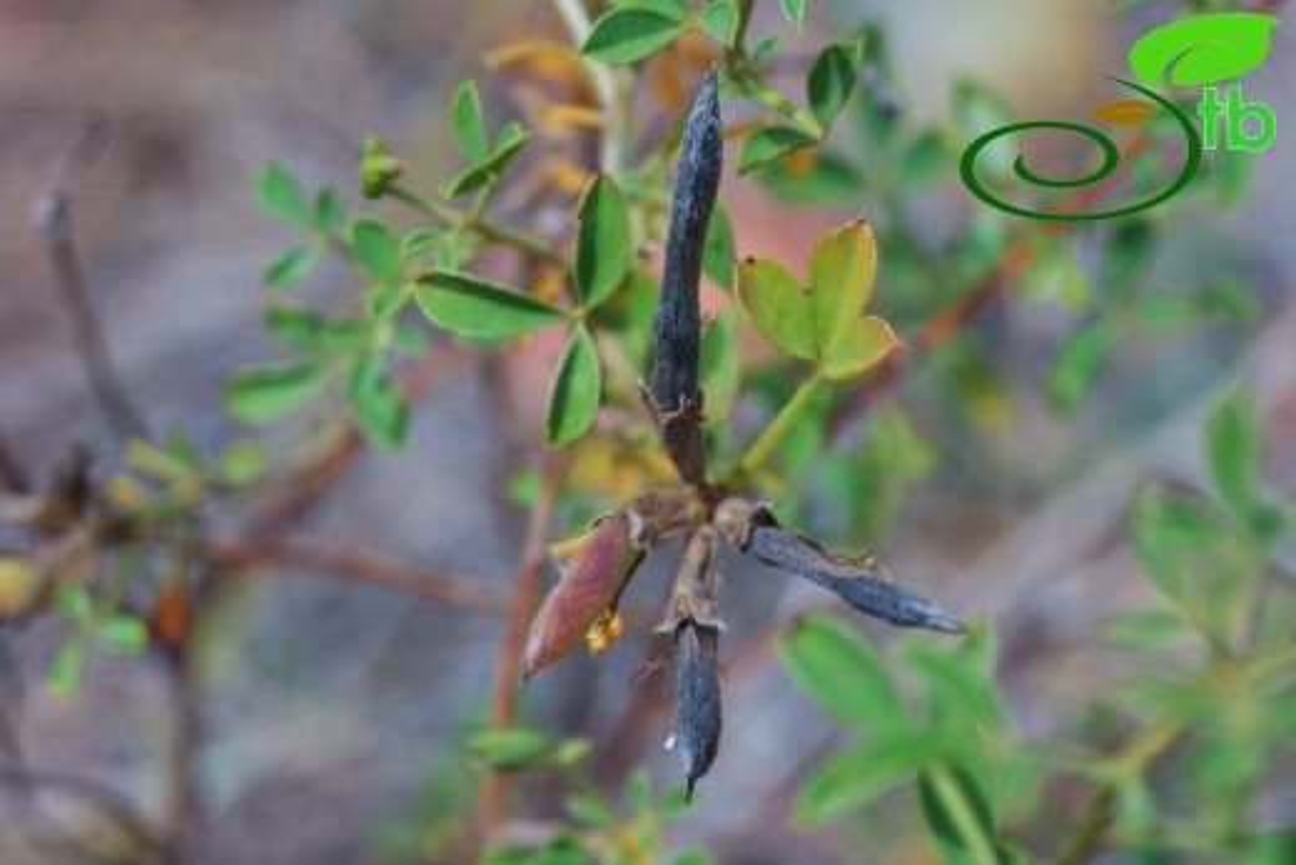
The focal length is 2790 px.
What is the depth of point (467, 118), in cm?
20.7
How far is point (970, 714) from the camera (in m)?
0.254
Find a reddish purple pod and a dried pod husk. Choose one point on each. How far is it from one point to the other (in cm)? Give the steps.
Reddish purple pod: pixel (586, 592), depth ≈ 18.1 cm
Dried pod husk: pixel (681, 285), depth ≈ 17.9 cm
Offset in the image plane ≈ 2.1 cm
Depth offset = 18.1 − 17.9 = 0.2 cm
Total distance = √(offset in the image plane² + depth offset²) = √(2.1² + 0.2²) = 2.1 cm
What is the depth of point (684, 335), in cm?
18.2
